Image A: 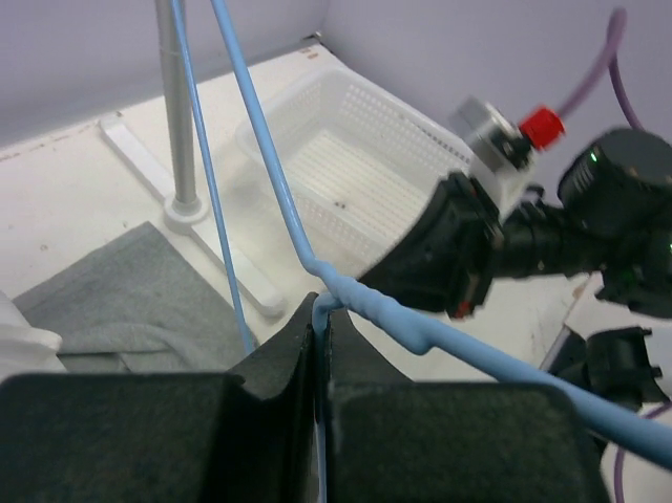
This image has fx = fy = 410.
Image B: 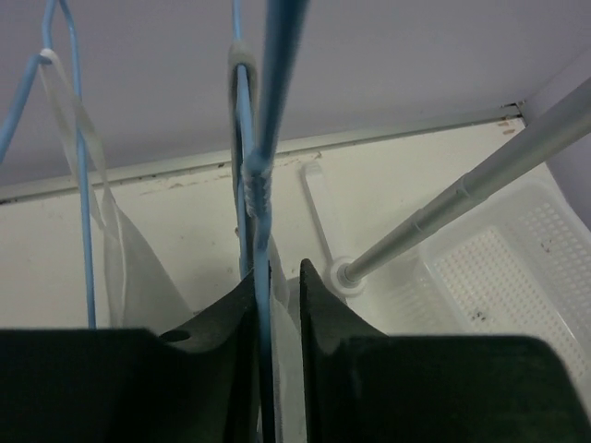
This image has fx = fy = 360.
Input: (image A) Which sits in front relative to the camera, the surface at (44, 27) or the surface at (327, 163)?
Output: the surface at (44, 27)
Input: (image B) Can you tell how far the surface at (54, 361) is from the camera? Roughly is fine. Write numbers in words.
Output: three centimetres
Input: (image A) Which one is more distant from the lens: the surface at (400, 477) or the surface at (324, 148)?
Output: the surface at (324, 148)
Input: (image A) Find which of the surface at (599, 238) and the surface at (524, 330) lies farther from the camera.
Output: the surface at (524, 330)
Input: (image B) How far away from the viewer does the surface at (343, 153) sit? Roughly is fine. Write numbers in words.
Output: sixty-one centimetres
